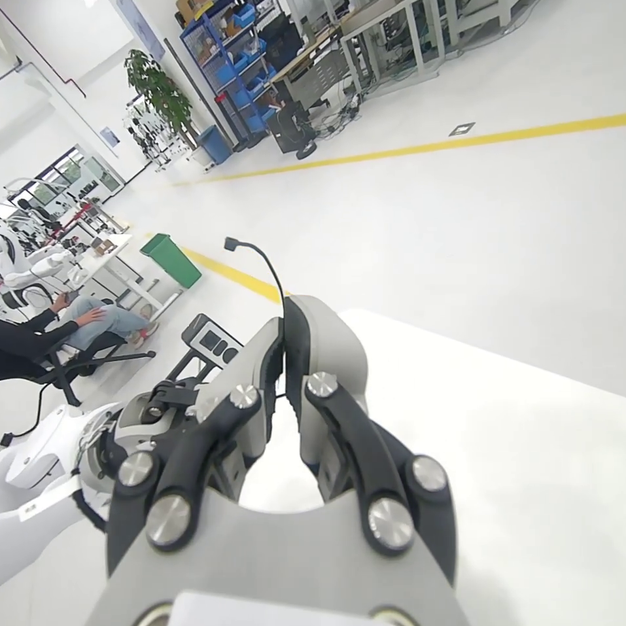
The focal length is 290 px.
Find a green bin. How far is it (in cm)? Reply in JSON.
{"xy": [168, 256], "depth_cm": 243.7}
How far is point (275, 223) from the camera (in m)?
2.563
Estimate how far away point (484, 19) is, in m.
2.593
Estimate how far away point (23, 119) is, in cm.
486.7
